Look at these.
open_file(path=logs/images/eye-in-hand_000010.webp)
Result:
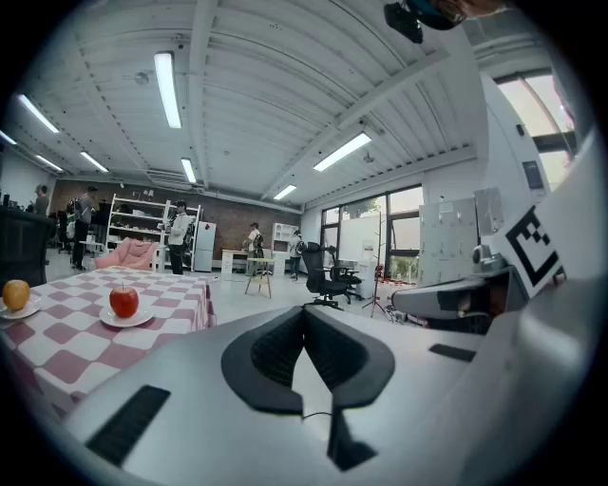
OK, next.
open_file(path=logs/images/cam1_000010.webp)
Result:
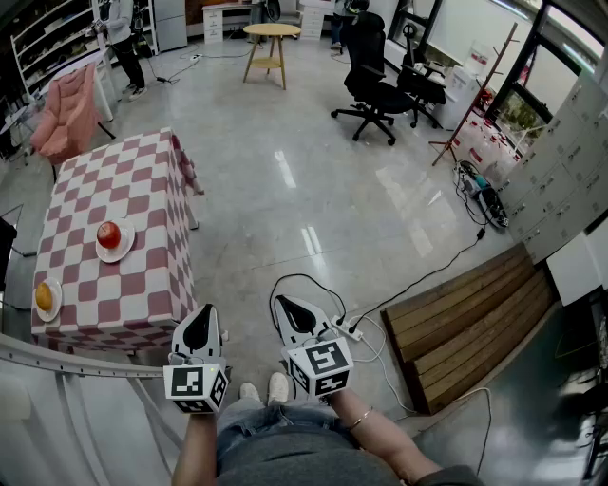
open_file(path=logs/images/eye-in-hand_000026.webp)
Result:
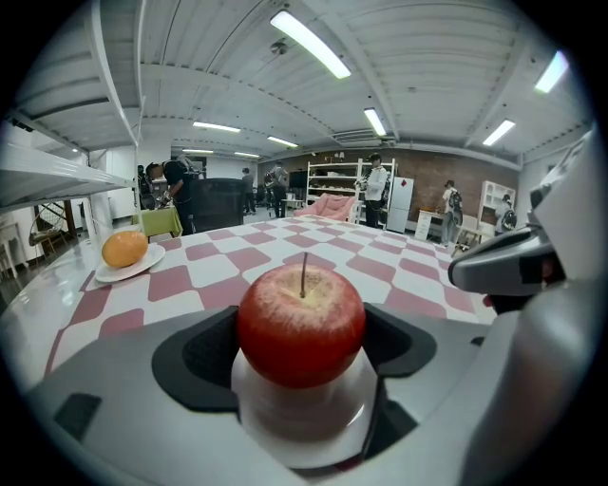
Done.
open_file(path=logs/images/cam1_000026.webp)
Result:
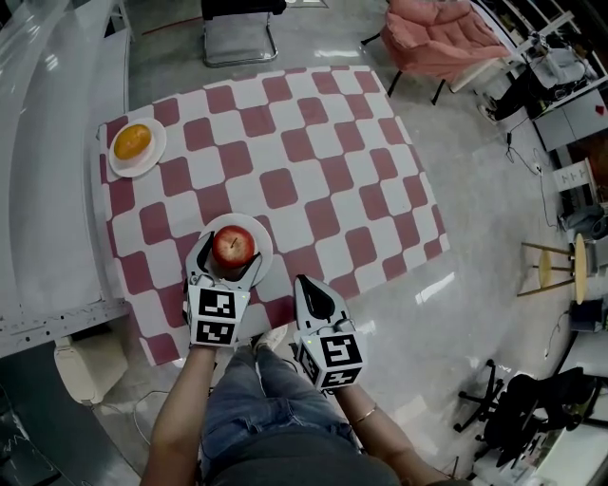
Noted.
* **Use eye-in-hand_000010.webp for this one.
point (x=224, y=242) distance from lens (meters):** 4.42
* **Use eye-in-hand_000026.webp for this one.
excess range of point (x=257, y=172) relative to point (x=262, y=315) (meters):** 5.45
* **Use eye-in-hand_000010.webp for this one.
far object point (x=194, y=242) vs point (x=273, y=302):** point (x=194, y=242)
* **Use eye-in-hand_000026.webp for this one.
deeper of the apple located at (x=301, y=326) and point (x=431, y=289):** point (x=431, y=289)
